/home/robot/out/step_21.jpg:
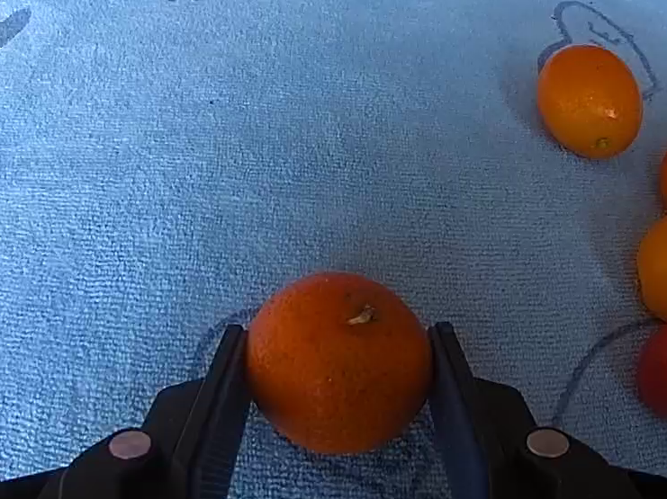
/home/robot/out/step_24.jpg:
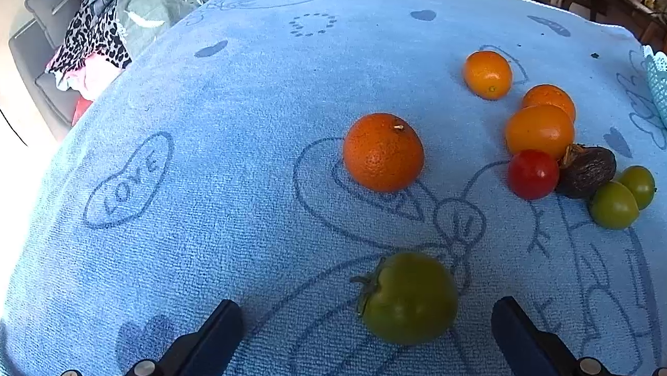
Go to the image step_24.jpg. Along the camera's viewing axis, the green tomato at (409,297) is 10 centimetres out.
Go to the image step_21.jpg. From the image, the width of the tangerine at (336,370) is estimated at 4 centimetres.
